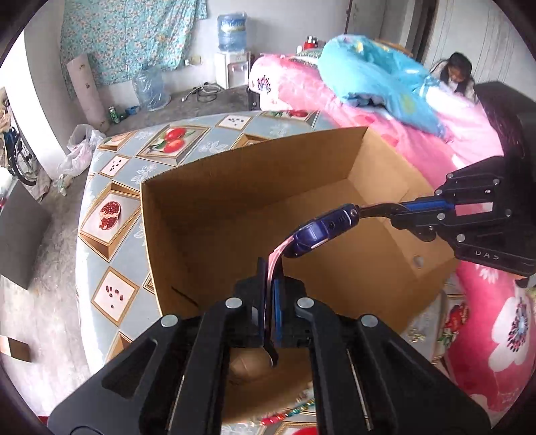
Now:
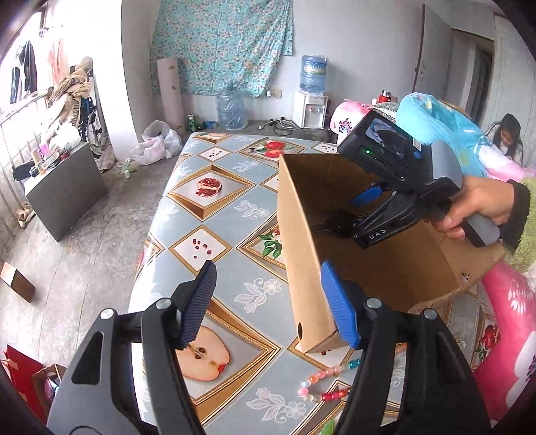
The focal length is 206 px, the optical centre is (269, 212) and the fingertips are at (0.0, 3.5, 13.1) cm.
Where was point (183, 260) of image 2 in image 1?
[103, 311]
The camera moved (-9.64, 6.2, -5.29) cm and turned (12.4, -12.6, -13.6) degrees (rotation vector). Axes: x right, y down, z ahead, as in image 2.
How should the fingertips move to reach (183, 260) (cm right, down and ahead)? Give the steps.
In image 1: (103, 311)
Lens distortion: too large to triangulate
Depth by eye: about 26.6 cm
Right of the camera: about -12.2 cm
Down from the camera: about 6.7 cm
Offset = (right, down, depth) - fingertips = (-12.2, 6.7, 26.6) - (0.0, 3.5, 13.1) = (-12.2, 3.2, 13.5) cm
Is that point where the fingertips would close? no
